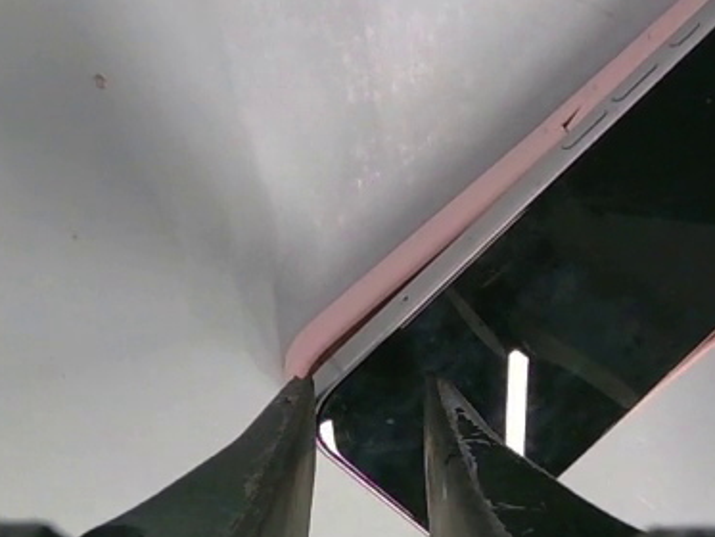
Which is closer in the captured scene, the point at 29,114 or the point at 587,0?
the point at 29,114

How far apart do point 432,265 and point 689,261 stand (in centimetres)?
6.3

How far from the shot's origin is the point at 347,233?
0.547ft

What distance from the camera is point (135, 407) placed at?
0.17m

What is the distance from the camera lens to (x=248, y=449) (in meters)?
0.10

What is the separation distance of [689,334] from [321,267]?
92 mm

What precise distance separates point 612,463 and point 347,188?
118 millimetres

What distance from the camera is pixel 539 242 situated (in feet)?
0.53

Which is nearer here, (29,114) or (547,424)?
(29,114)

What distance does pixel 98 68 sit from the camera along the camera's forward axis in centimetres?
14.2

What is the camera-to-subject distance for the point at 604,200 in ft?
0.53

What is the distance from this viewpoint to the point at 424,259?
0.545 feet

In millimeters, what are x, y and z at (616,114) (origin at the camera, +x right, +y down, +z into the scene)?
(55, -33, 159)

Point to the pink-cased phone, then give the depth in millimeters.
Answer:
(660, 208), 167 millimeters

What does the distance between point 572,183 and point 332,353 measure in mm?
64

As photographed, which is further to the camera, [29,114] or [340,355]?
[340,355]

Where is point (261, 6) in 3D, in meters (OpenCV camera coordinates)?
(-0.018, -0.050, 0.146)

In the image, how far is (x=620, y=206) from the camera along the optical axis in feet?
0.54
